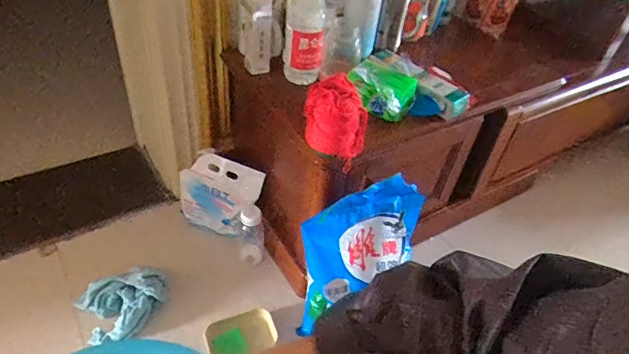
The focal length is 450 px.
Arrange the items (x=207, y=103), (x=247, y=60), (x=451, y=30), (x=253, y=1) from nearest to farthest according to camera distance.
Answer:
(x=253, y=1)
(x=247, y=60)
(x=207, y=103)
(x=451, y=30)

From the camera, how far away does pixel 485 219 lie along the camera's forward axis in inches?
48.56

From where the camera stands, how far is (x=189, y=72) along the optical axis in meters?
0.92

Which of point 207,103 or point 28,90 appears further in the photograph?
point 28,90

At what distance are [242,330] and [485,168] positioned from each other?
0.69m

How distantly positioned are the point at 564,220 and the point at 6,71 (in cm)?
168.3

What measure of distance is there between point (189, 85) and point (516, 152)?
0.79 metres

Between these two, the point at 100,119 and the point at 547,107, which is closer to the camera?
the point at 547,107

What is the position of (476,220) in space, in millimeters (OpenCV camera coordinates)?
(436, 117, 1225)

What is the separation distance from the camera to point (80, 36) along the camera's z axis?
4.236 ft

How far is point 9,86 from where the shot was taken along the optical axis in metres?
1.34

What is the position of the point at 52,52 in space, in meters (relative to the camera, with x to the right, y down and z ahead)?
(-0.753, -0.359, 1.304)

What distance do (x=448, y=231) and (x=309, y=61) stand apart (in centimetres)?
59.5

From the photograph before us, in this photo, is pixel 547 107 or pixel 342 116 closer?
pixel 342 116

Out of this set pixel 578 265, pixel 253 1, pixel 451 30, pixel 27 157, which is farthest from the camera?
pixel 27 157

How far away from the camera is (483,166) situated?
3.654 feet

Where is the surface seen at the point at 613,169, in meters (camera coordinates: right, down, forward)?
(0.831, -0.022, 1.262)

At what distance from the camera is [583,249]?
1.44 meters

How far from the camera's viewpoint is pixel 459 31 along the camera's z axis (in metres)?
1.23

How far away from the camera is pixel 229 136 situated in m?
1.03

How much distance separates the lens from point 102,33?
1271mm

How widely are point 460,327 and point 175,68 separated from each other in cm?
77.5

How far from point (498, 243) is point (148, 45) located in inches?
40.42
